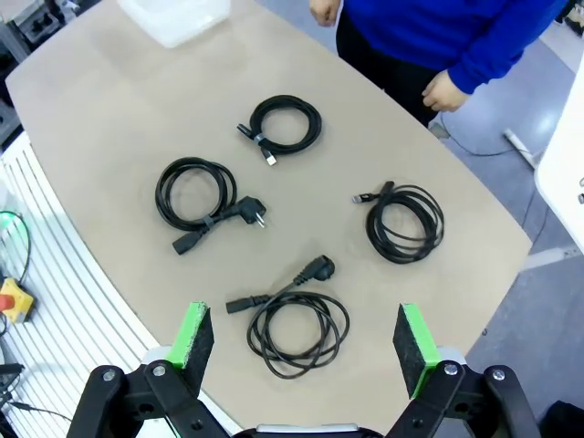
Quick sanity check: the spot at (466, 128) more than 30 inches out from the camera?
Yep
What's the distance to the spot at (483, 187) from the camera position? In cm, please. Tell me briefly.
The spot at (483, 187) sits 57.1 centimeters from the camera.
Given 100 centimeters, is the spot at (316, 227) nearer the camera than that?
Yep
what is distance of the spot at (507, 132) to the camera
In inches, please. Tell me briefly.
The distance between the lens and the spot at (507, 132) is 64.2 inches.
